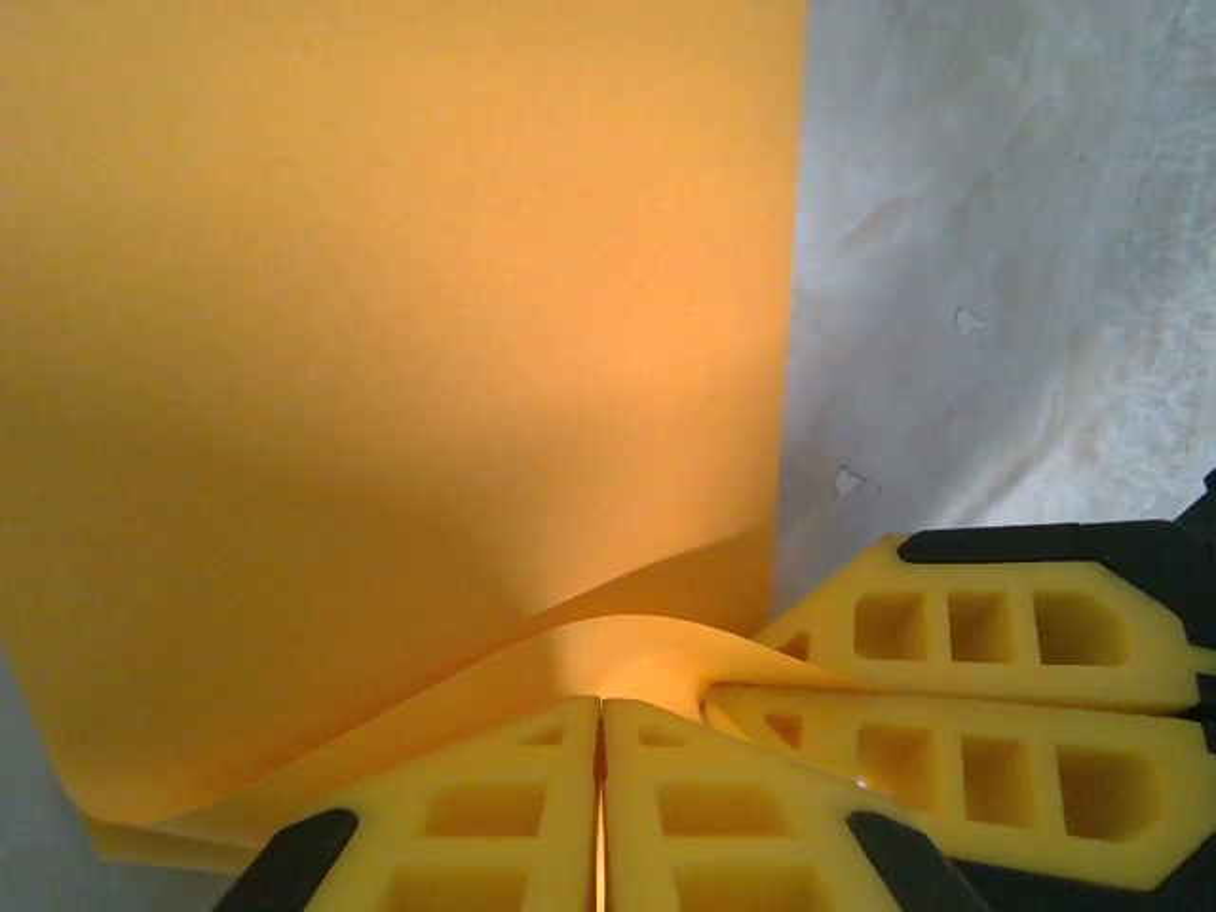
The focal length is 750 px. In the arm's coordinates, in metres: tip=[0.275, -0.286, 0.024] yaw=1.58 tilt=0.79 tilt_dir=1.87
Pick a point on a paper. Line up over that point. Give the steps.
Paper: pixel (380, 342)
Where the gripper would land: (553, 705)
Gap right in the image ≈ -0.022 m
Gap up in the image ≈ 0.049 m
Image right, in the arm's axes = (cos(yaw), sin(yaw)) = (cos(1.58), sin(1.58)) = (-0.009, 1.000)
Image up, in the arm's axes = (-sin(yaw), cos(yaw)) = (-1.000, -0.009)
Move = gap right × image right + gap up × image up = -0.022 × (-0.009, 1.000) + 0.049 × (-1.000, -0.009) = (-0.049, -0.022) m
Target = tip + move = (0.275, -0.286) + (-0.049, -0.022) = (0.226, -0.308) m
Length of the move = √((-0.049)² + (-0.022)²) = 0.054 m
Lined up to begin with (within 0.02 m)? 0.054 ≥ 0.02, so no
